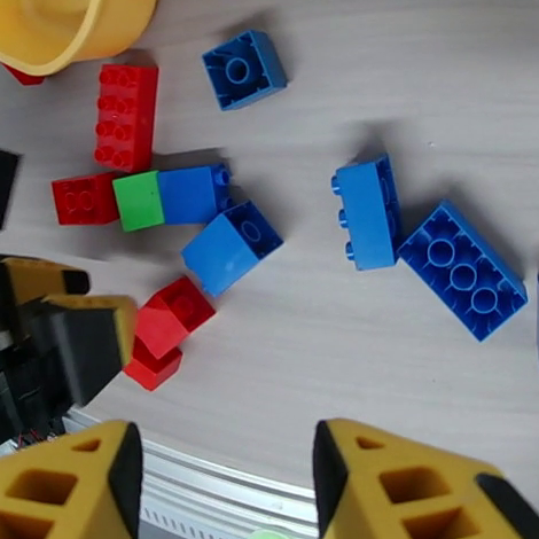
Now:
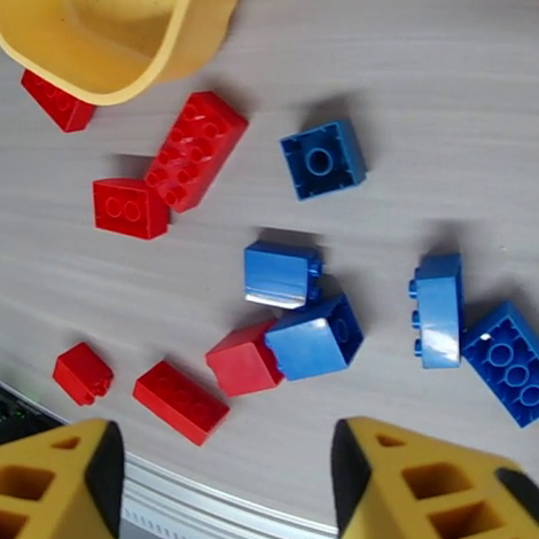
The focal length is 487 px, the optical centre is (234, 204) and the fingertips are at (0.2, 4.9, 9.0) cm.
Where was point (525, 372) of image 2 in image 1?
[473, 272]
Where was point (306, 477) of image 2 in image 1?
[256, 424]
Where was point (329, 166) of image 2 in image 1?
[247, 73]
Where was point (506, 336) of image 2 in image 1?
[445, 232]
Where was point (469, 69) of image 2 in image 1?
out of view
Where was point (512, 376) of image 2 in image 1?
[458, 278]
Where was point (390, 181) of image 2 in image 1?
[310, 89]
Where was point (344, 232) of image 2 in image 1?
[269, 143]
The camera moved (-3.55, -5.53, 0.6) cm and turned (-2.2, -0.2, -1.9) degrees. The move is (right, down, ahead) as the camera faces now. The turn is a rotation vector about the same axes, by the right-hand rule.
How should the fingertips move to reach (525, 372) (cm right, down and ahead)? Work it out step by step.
Same point in image 1: (473, 272)
Lens distortion: too large to triangulate
Depth ≈ 19.5 cm
Right of the camera ≈ 14.5 cm
Down from the camera ≈ 8.3 cm
Offset = (right, down, depth) − fingertips = (14.5, 8.3, 19.5) − (0.2, 4.9, 9.0) = (14.3, 3.4, 10.5) cm
Between the fingers? no
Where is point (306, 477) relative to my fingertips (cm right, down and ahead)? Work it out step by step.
Same point in image 1: (256, 424)
Lens distortion: too large to triangulate
Depth ≈ 30.3 cm
Right of the camera ≈ 5.2 cm
Down from the camera ≈ 19.6 cm
Offset = (right, down, depth) − fingertips = (5.2, 19.6, 30.3) − (0.2, 4.9, 9.0) = (5.0, 14.7, 21.3) cm
Between the fingers? no
